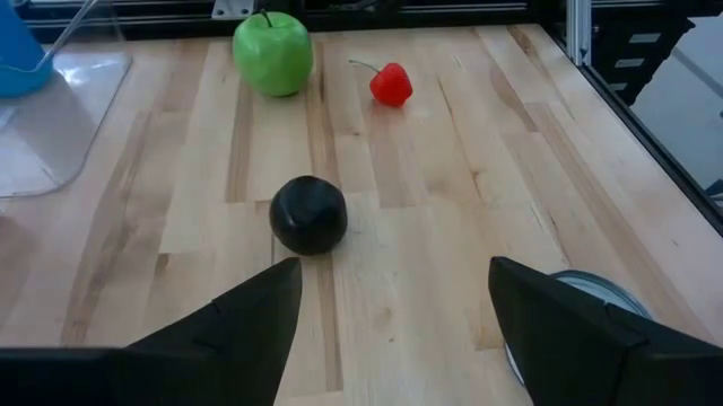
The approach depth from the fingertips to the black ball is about 13.4 cm.
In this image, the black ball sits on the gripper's left.
